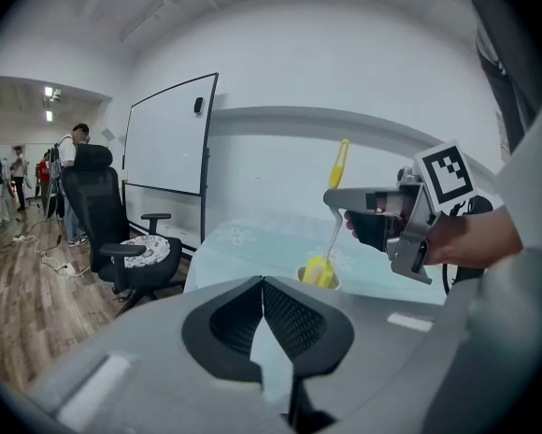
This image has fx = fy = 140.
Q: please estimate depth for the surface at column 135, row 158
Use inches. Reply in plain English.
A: The surface at column 135, row 158 has a depth from the camera of 40.1 in.
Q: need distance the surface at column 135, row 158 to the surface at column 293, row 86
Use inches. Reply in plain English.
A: Taking depth into account, the surface at column 135, row 158 and the surface at column 293, row 86 are 63.4 in apart.
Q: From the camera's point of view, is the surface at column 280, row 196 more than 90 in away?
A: Nope
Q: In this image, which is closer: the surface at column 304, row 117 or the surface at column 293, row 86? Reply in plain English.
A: Between the surface at column 304, row 117 and the surface at column 293, row 86, the one that comes first in depth is the surface at column 293, row 86.
